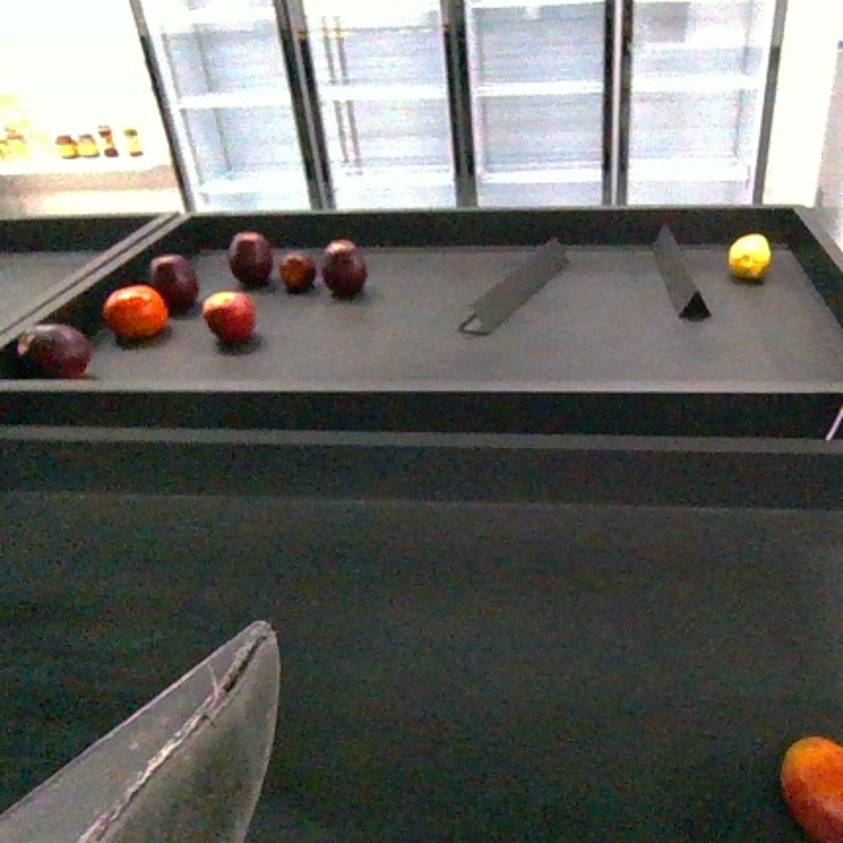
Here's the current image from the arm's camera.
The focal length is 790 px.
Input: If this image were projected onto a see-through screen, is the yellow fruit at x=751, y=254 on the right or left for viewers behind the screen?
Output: left
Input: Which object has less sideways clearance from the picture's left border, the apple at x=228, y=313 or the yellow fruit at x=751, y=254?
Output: the apple
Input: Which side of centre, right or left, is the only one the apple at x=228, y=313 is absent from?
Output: right
